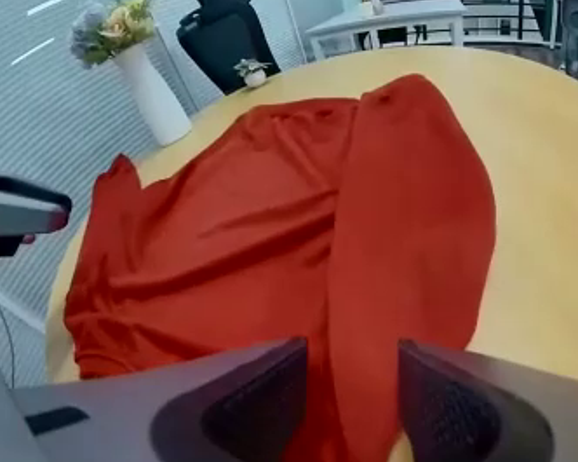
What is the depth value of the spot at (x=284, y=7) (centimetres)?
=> 153.4 cm
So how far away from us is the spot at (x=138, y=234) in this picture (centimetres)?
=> 34.3 cm
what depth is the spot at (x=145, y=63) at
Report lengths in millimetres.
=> 518 mm
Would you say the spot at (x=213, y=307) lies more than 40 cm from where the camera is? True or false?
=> false
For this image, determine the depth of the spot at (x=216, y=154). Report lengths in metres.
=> 0.420 m
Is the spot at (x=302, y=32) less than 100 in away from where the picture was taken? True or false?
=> true
